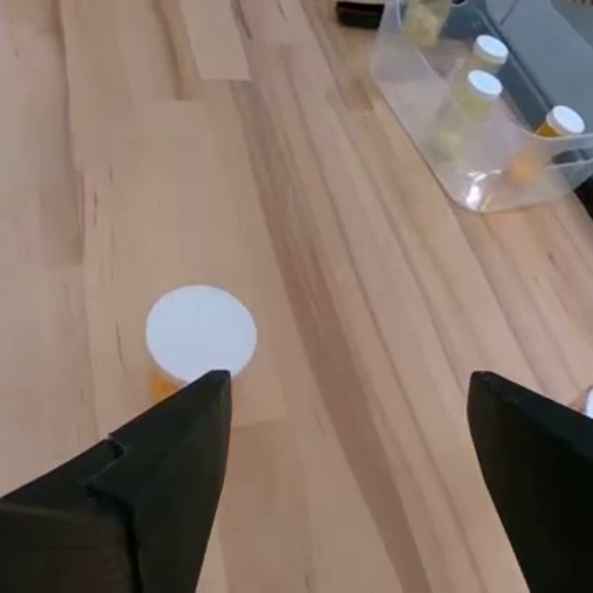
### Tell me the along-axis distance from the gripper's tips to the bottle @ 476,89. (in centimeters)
31 centimeters.

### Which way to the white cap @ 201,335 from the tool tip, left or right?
Left.

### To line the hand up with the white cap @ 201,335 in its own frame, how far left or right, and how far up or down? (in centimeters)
Left: 5 centimeters and down: 3 centimeters.

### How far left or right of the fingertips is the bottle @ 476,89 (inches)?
Right: 4 inches.

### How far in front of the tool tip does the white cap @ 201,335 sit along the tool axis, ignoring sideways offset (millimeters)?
103 millimeters.

